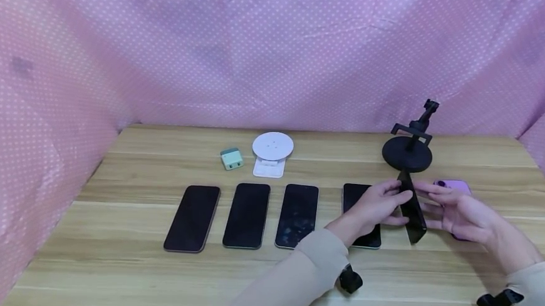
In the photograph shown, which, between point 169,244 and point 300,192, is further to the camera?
point 300,192

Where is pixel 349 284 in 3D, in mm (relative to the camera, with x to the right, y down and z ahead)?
(117, 222, 437)

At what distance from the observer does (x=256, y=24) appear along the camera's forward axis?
1.710 feet

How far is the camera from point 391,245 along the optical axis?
512mm

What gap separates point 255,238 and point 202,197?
0.468 feet

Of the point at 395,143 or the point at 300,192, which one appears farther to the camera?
the point at 395,143

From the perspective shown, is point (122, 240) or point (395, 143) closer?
point (122, 240)

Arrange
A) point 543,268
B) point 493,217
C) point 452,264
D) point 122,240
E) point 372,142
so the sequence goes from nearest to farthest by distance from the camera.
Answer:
point 543,268
point 493,217
point 452,264
point 122,240
point 372,142

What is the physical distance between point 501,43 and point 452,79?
10.8 centimetres

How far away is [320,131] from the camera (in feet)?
2.396

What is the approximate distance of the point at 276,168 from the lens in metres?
0.647

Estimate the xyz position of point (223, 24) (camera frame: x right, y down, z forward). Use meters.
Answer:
(-0.087, -0.258, 0.528)

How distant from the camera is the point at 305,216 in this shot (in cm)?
55.7

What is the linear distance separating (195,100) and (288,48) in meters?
0.254

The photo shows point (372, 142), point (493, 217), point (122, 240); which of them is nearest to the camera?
point (493, 217)

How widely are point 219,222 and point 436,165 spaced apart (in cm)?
49.8

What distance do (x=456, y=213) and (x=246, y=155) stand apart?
44.1cm

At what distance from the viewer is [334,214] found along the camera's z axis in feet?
1.867

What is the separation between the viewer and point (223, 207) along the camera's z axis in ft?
1.916

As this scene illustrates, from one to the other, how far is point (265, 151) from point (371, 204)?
282 millimetres

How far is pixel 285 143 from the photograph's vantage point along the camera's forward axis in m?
0.680

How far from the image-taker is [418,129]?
0.527m

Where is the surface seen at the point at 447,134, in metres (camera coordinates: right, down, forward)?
(0.446, -0.051, 0.700)
